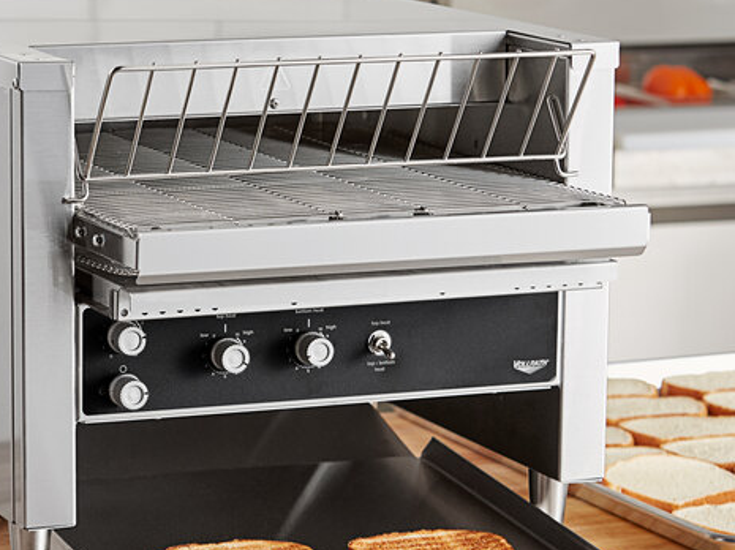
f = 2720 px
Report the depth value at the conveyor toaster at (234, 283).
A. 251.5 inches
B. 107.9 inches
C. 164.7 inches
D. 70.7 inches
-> D
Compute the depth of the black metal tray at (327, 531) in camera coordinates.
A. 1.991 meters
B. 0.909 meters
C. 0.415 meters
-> A
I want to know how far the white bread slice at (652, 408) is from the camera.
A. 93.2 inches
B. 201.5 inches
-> A
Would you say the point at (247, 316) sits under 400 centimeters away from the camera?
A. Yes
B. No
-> A
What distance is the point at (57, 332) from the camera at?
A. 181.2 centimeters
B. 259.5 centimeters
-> A
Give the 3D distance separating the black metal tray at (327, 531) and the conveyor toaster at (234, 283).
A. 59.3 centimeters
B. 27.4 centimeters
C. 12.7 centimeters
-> B
